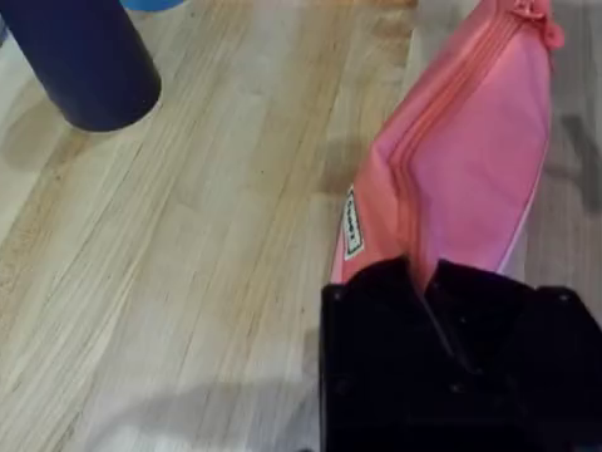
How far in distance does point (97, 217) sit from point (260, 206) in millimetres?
105

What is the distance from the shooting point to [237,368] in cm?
25.2

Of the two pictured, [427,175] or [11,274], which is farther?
[11,274]

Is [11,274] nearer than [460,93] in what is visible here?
No

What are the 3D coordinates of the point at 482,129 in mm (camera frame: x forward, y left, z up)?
(228, -91, 48)

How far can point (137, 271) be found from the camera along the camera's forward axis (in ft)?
0.917

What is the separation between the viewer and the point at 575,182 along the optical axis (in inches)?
11.68

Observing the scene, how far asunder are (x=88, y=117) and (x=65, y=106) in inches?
0.60

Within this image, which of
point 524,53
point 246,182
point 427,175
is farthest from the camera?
point 246,182

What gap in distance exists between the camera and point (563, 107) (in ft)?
1.063

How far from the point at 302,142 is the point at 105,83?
0.133m

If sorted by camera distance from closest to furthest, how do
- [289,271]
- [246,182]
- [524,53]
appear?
[524,53] < [289,271] < [246,182]

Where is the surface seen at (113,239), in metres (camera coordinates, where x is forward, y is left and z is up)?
(0.290, 0.118, -0.008)

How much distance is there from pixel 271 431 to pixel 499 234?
15.6 cm

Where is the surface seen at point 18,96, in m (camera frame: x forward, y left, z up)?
(0.345, 0.210, 0.097)

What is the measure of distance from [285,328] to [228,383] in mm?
42

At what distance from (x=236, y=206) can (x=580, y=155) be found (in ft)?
0.766

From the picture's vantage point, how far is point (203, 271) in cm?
27.8

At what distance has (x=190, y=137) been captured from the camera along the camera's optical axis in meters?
0.323

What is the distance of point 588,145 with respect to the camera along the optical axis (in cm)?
30.9

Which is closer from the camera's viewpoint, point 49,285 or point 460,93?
point 460,93

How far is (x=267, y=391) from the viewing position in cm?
24.6

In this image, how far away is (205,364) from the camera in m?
0.254
